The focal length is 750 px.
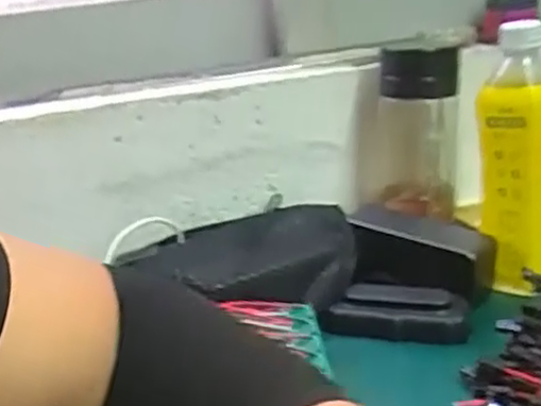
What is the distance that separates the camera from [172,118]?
2.293ft

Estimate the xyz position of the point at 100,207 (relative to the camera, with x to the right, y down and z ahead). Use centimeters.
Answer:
(-16.5, 0.5, 71.6)

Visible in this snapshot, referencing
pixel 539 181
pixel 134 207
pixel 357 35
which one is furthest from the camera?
pixel 357 35

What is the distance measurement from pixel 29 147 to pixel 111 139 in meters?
0.074

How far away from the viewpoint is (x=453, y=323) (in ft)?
1.877

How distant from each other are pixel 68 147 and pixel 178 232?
0.127 metres

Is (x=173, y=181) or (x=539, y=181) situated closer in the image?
(x=539, y=181)

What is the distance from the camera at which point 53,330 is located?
28.9 centimetres

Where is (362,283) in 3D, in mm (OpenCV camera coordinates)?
(76, 66, 619)

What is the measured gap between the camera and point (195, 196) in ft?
2.396

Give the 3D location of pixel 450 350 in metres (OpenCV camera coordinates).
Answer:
(0.133, 0.109, 0.556)

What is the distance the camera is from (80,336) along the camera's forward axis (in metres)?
0.294

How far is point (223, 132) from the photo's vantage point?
72.3 centimetres

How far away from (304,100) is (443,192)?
155 millimetres

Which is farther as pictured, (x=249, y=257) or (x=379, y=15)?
(x=379, y=15)

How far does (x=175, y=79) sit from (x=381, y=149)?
0.212m

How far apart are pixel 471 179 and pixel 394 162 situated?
0.316ft

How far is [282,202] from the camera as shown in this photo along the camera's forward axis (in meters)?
0.741

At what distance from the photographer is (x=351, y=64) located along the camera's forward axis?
0.740 m

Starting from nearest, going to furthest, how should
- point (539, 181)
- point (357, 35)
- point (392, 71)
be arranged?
point (539, 181) < point (392, 71) < point (357, 35)

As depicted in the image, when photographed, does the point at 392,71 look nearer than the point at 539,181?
No

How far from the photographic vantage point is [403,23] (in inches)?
32.40

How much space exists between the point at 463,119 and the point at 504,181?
0.101 m
